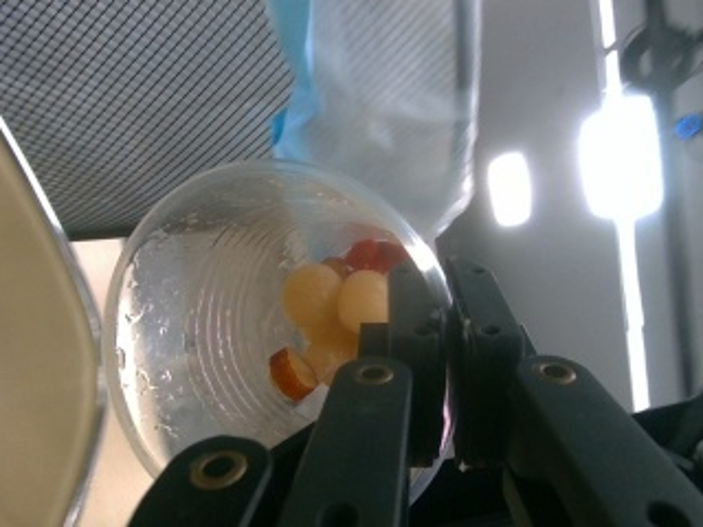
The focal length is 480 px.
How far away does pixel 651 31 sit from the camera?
135.5 cm

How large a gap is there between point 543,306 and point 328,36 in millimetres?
2009

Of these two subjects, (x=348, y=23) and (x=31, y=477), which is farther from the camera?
(x=348, y=23)

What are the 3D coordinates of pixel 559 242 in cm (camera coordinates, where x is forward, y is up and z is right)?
(189.8, 8.6, 85.5)

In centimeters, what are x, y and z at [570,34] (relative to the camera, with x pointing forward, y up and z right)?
(158.5, 79.5, 75.6)

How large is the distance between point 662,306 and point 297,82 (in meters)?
1.912

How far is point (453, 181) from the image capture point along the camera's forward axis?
0.691ft

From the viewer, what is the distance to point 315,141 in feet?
0.608

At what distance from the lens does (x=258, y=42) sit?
0.182 metres

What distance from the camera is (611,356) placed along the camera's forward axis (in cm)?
183.0

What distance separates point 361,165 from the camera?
0.197 m

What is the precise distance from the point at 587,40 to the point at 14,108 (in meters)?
1.796

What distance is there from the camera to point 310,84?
16.5 cm

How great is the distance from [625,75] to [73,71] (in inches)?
65.41

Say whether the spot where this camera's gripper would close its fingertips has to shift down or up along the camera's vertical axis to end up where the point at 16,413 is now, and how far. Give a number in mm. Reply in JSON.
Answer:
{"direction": "down", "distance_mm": 35}

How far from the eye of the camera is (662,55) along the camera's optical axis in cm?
137.5

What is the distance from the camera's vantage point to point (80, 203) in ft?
0.788

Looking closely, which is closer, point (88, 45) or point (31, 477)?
point (31, 477)

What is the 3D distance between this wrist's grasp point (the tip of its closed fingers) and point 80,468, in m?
0.108

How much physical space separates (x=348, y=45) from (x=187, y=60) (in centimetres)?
6.4

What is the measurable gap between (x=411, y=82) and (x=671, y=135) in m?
1.630

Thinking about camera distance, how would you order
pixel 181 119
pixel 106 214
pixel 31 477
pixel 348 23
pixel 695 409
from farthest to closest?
pixel 695 409 > pixel 106 214 > pixel 181 119 > pixel 348 23 > pixel 31 477

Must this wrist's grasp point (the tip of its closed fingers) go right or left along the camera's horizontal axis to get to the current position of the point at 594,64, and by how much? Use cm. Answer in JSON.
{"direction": "right", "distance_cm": 82.2}

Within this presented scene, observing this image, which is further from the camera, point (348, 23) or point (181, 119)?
point (181, 119)

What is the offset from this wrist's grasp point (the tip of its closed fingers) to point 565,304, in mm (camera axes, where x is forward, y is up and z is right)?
(1803, -162, 872)

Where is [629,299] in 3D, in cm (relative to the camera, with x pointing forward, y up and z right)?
(173.3, -13.8, 105.9)

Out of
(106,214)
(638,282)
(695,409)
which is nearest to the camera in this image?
(106,214)
